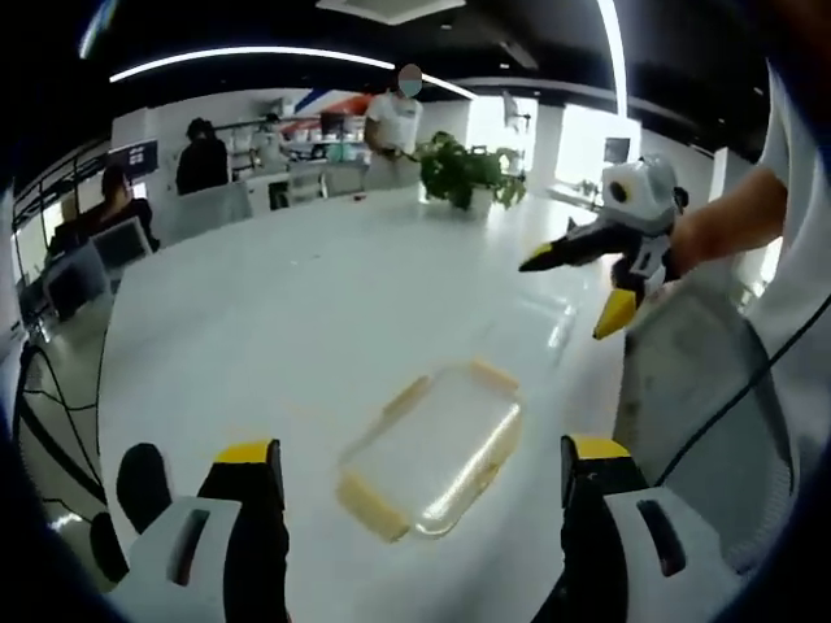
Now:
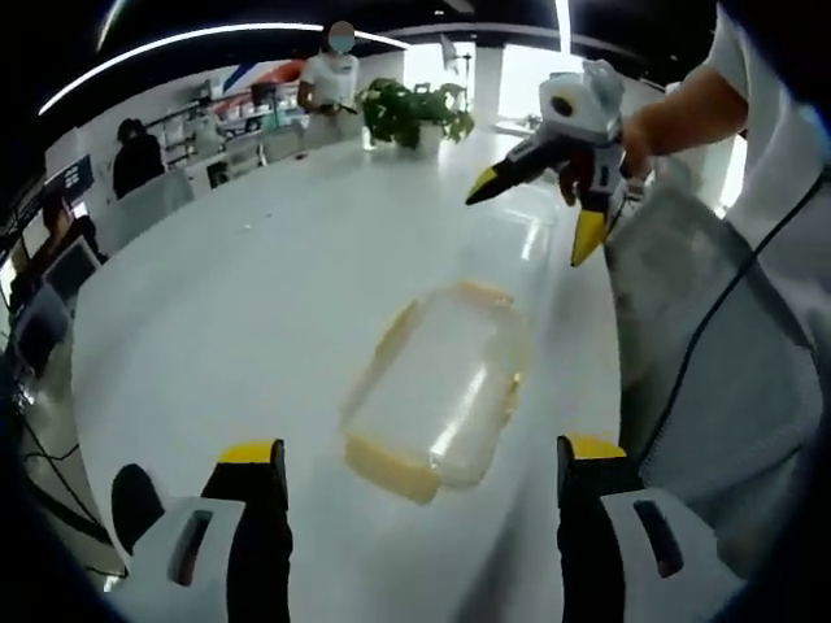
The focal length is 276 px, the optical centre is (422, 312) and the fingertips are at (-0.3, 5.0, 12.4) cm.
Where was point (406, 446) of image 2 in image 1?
[388, 495]
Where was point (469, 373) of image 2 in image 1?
[463, 447]
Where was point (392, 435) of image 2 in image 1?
[380, 482]
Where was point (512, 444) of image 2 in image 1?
[479, 513]
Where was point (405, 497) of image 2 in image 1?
[376, 533]
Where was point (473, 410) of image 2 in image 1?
[454, 478]
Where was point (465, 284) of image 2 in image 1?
[476, 365]
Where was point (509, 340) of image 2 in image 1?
[503, 424]
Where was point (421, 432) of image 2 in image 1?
[404, 488]
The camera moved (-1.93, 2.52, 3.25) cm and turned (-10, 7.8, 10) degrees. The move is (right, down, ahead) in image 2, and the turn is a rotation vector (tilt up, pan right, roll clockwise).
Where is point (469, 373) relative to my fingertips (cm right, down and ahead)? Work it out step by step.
In image 1: (463, 447)
Lens distortion: too large to triangulate
Depth ≈ 21.2 cm
Right of the camera = (x - centre x) * depth / focal length = (469 - 422) * 21.2 / 276 = 3.6 cm
Down from the camera = (y - centre y) * depth / focal length = (373 - 312) * 21.2 / 276 = 4.7 cm
From the fingertips = (right, down, depth) - fingertips = (3.6, 4.7, 21.2) - (-0.3, 5.0, 12.4) = (3.9, -0.3, 8.8) cm
Between the fingers? no
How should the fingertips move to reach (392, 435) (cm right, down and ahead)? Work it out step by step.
In image 1: (380, 482)
Lens distortion: significant, but it mostly cancels in the depth
With the camera's turn undone = (380, 482) rotated by (10, -7.8, -10) degrees = (371, 432)
Parallax in x = 371 - 392 = -21 px
Pixels from centre = 371 - 422 = -51 px
Depth = (focal length * move right - pixels from centre * move ahead) / parallax = (276 * (-1.93) - (-51) * 3.25) / (-21) = (-532.68 - (-165.75)) / (-21) = -366.93 / (-21) = 17.5 cm
Right of the camera ≈ -2.0 cm
Down from the camera ≈ 8.4 cm
From the fingertips = (right, down, depth) - fingertips = (-2.0, 8.4, 17.5) - (-0.3, 5.0, 12.4) = (-1.7, 3.4, 5.1) cm
Between the fingers? no
